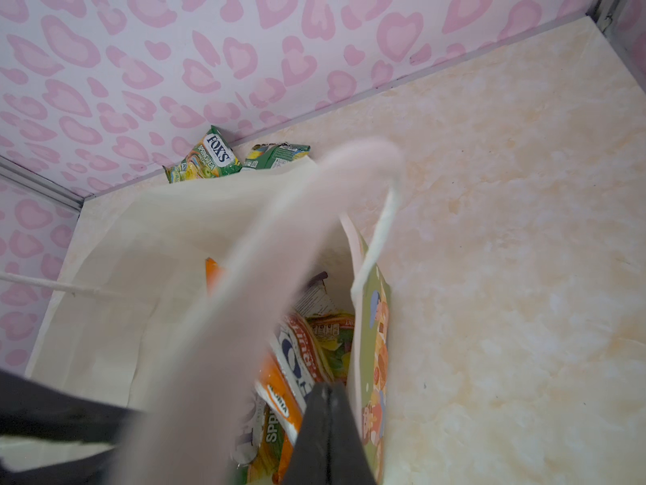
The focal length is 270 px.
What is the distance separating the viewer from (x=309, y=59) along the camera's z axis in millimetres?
471

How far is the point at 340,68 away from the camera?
0.485m

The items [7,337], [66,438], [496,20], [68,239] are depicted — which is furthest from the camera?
[68,239]

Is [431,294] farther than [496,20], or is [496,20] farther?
[496,20]

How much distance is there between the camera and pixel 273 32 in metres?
0.434

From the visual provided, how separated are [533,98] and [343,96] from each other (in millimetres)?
309

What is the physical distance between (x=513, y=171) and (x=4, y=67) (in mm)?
821

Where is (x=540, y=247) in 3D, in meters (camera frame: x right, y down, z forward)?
(0.253, 0.005, 0.311)

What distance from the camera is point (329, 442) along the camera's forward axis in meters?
0.068

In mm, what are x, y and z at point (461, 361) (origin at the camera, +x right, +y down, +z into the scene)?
(155, 124, 300)

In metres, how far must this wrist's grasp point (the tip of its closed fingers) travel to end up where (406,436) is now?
0.264

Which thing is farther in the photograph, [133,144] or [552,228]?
[133,144]

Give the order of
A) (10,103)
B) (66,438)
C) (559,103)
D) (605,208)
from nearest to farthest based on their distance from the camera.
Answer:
(66,438) < (605,208) < (559,103) < (10,103)

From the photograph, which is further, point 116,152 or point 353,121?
point 116,152

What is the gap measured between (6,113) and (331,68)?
0.643 meters

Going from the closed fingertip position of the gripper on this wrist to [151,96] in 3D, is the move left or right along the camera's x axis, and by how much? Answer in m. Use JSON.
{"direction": "left", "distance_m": 0.327}

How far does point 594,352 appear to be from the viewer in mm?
263

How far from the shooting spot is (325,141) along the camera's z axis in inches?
19.33

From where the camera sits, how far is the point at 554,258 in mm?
302

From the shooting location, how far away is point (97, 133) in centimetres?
58.8

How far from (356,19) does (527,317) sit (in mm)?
455

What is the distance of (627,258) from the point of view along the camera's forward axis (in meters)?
0.278

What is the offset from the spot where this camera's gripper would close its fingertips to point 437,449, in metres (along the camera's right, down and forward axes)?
(0.120, 0.151, 0.186)

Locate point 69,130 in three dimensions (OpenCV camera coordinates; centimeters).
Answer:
(-53.4, -22.2, 57.7)

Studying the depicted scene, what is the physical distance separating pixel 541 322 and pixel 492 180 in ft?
0.569

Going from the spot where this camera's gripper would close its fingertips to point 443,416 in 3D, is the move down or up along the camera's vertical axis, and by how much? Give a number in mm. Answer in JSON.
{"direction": "down", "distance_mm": 123}

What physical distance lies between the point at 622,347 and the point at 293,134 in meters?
0.529
